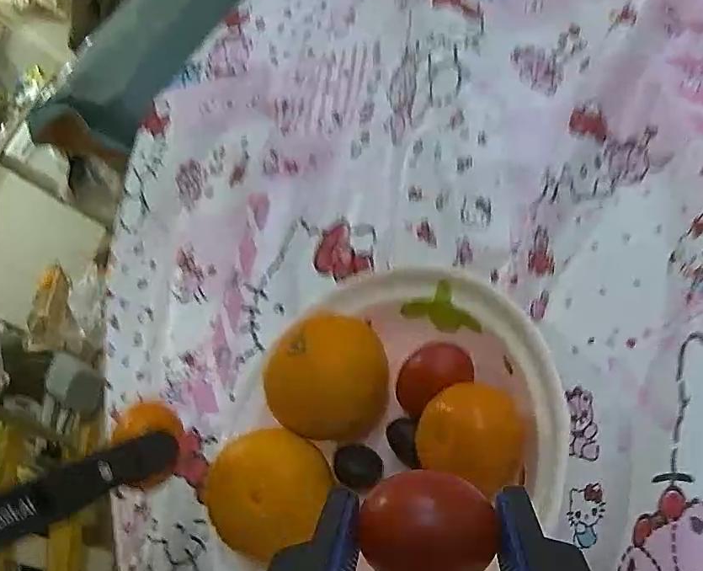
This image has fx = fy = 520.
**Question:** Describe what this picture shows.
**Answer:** A gripper holds a red, tomato-like item over a pale dish of orange, red and dark round produce on a cartoon-print cloth, with a cluttered area off to the left.

**Question:** Judging from the image, how far is the white plate located at (545, 393) from the red tomato located at (428, 530)?
**Answer:** approximately 10.0 centimetres

**Question:** Is the surface at (596, 160) in excess of 57 centimetres from the lens? (Y/N)
**Answer:** N

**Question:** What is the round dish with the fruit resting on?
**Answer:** It is resting on a white and pink cloth with cartoon prints.

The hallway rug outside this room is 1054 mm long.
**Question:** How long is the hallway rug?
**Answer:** 1054 mm

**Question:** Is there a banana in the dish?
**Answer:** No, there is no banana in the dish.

**Question:** Measure the surface at (188, 181) to the surface at (300, 34), straight line.
**Answer:** approximately 18.4 centimetres

**Question:** Camera-to-white plate located at (545, 393) range?
**Answer:** approximately 18.0 centimetres

